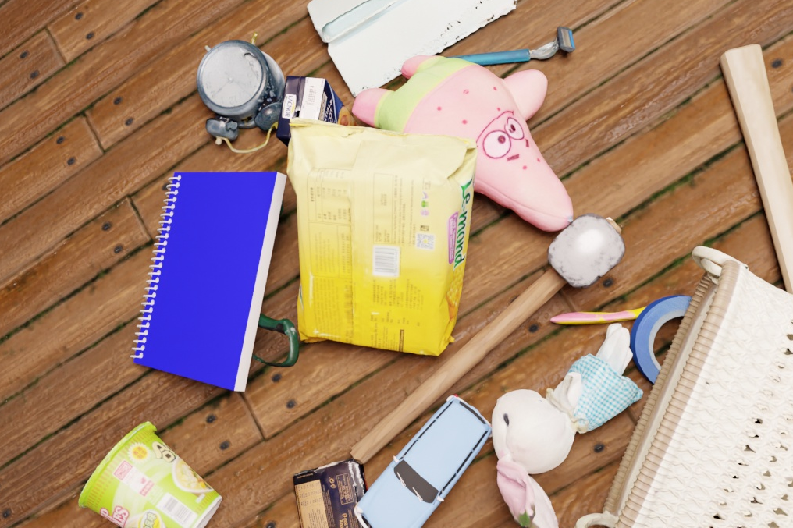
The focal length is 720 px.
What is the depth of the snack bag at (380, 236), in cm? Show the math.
Endpoints: (377, 128), (377, 349)
Actual span ≈ 19.8 cm
Span in pixels = 349 − 128 = 221 px
Depth = focal length × actual span / span in pixels = 720 × 19.8 / 221 = 64.5 cm
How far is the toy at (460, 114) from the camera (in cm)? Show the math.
Endpoints: (362, 90), (572, 219)
Actual span ≈ 23.6 cm
Span in pixels = √((572 − 362)² + (219 − 90)²) = 246 px
Depth = focal length × actual span / span in pixels = 720 × 23.6 / 246 = 69.1 cm
